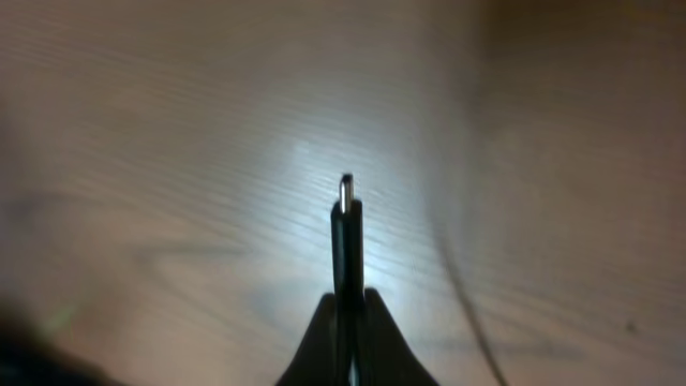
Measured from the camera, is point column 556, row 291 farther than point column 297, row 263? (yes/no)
No.
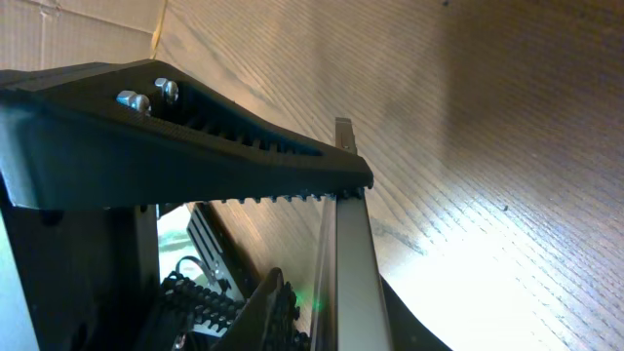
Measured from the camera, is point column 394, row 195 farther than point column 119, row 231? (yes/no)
Yes.
